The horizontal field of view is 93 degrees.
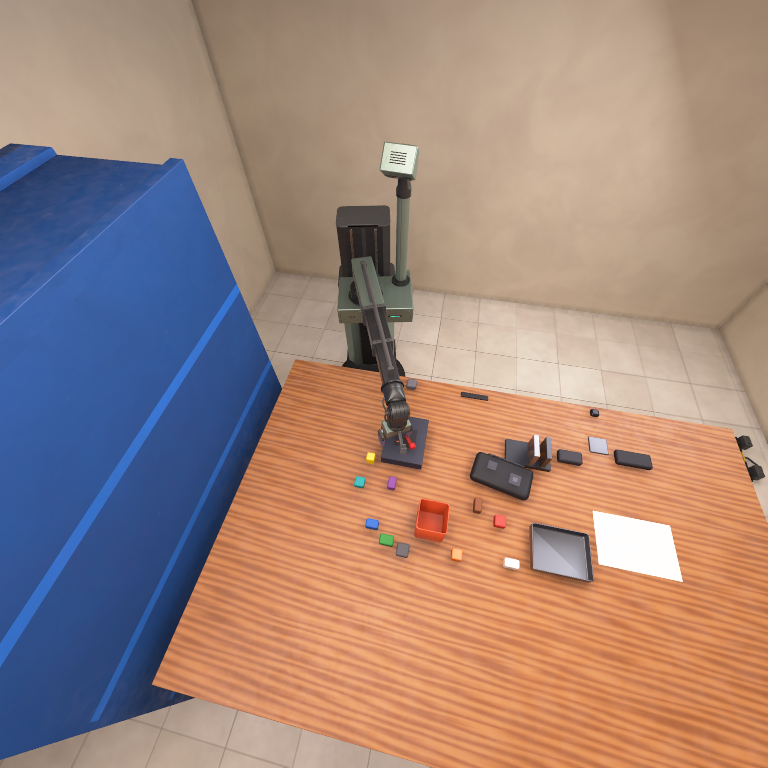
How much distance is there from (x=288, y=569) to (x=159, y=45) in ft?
8.051

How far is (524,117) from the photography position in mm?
2020

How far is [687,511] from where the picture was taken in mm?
1313

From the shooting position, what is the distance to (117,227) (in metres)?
0.824

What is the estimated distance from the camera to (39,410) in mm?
722

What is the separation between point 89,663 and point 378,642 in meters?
0.768

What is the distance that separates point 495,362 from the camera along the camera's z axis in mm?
2696

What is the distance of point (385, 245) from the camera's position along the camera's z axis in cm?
168.5

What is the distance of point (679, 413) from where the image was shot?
2.432 meters

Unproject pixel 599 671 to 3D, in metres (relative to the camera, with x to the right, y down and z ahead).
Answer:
(0.627, 0.837, 1.058)

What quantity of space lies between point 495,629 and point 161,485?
1114 mm

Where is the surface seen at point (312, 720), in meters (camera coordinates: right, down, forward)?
(-0.198, 0.930, 1.005)

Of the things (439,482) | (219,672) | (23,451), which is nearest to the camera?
(23,451)

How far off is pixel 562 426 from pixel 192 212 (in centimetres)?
153.3

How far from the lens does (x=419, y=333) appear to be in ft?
9.416

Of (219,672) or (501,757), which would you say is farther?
(219,672)

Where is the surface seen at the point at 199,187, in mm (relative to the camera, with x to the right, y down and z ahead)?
(-1111, -1183, 2188)

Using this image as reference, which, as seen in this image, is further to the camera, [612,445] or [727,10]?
[727,10]

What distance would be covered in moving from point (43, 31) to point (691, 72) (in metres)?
2.738

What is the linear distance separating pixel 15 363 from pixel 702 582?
191.7cm

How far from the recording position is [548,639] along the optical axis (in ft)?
3.617

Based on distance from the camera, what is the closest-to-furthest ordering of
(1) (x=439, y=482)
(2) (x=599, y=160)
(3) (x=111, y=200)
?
(3) (x=111, y=200), (1) (x=439, y=482), (2) (x=599, y=160)
